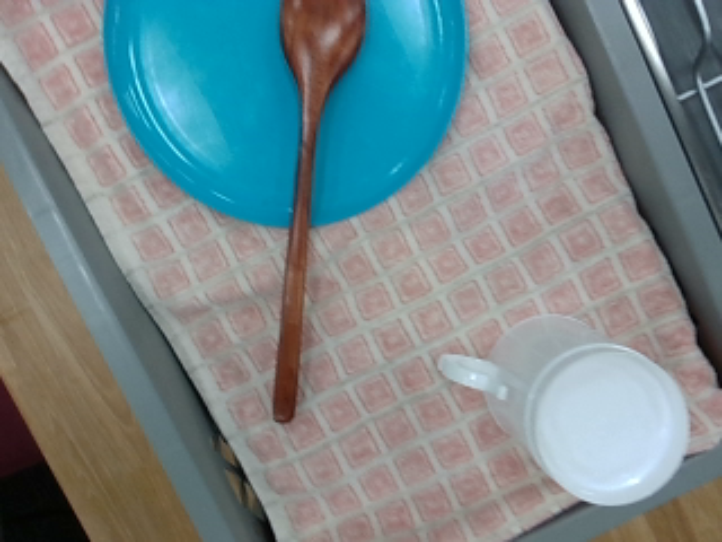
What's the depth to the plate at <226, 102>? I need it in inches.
Depth: 13.6 in.
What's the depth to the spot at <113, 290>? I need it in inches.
Depth: 13.8 in.
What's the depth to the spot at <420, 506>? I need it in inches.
Depth: 14.7 in.
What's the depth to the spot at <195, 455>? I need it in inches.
Depth: 13.8 in.
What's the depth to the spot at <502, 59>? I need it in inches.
Depth: 13.8 in.
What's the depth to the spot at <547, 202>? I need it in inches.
Depth: 14.4 in.
